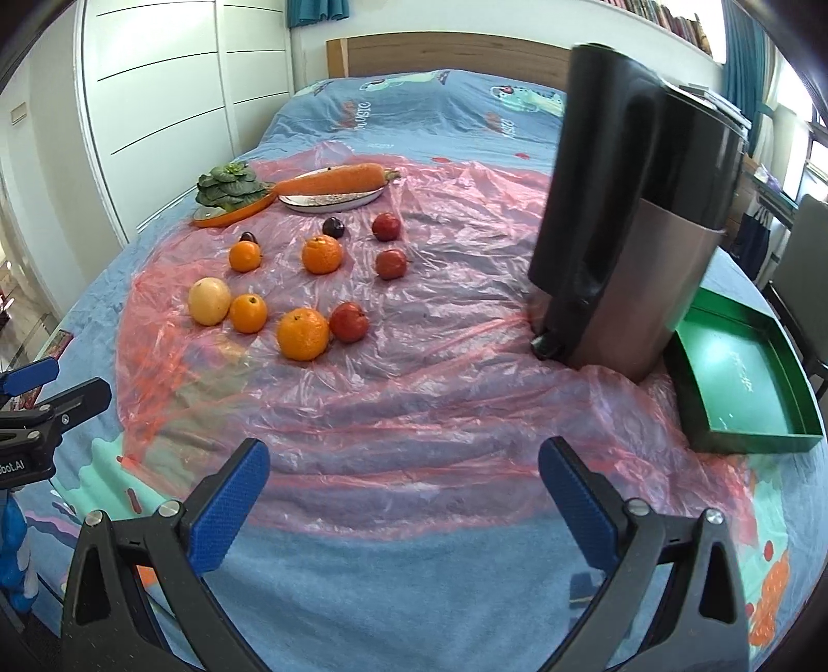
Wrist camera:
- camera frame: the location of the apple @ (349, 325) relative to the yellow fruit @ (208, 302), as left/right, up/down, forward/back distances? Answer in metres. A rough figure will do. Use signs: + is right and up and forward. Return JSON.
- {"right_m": 0.15, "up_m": -0.03, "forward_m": -0.02}
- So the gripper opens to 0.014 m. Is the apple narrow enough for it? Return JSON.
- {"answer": false}
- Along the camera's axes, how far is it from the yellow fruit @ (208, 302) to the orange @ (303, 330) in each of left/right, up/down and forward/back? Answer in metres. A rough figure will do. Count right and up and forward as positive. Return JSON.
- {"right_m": 0.12, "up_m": -0.03, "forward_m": -0.03}
